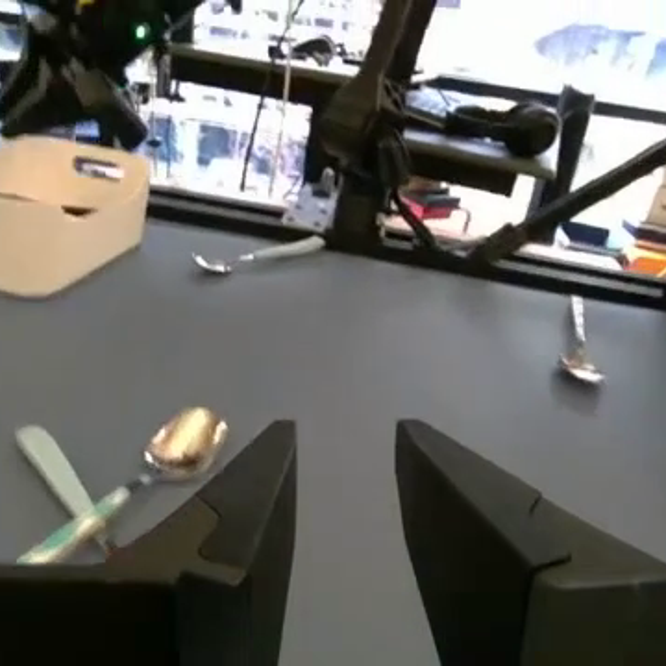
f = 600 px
[request] If the camera pans steadily, which direction, right or left, makes the spoon at <182, 450> drop out of view soonest?
[reply] right
[request] Would the test x > width / 2 evaluate to true for the spoon at <182, 450>?
[reply] no
